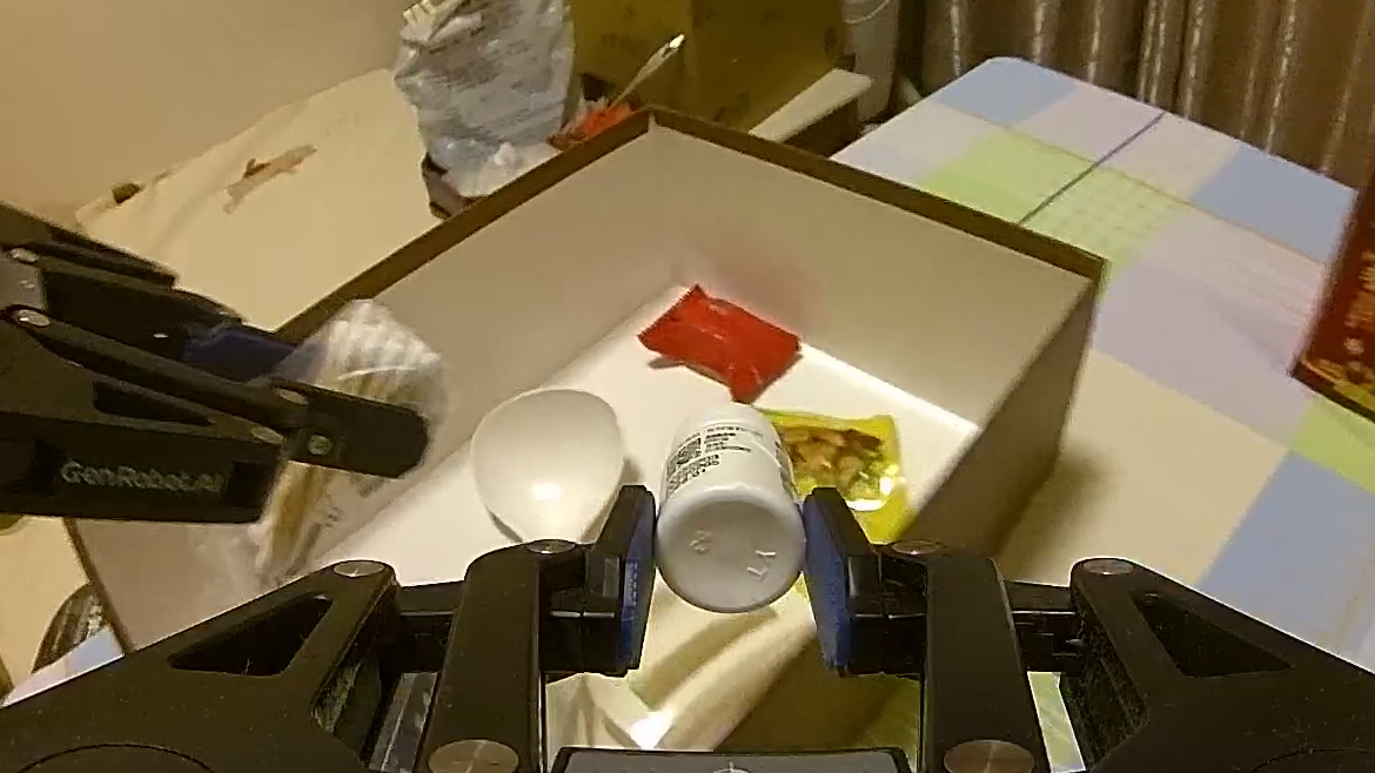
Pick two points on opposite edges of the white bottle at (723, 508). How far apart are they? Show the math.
True size: about 1.9 cm
Edge pixels: (658, 508), (799, 508)
Size in pixels = 799 - 658 = 141 px
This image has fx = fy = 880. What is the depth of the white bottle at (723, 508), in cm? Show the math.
Distance = focal length * true size / size in pixels = 880 * 1.9 / 141 = 11.9 cm
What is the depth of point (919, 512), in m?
0.235
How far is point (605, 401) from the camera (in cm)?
42.4
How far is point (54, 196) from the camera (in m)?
1.237
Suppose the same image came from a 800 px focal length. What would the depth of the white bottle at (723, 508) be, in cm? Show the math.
Distance = focal length * true size / size in pixels = 800 * 1.9 / 141 = 10.8 cm
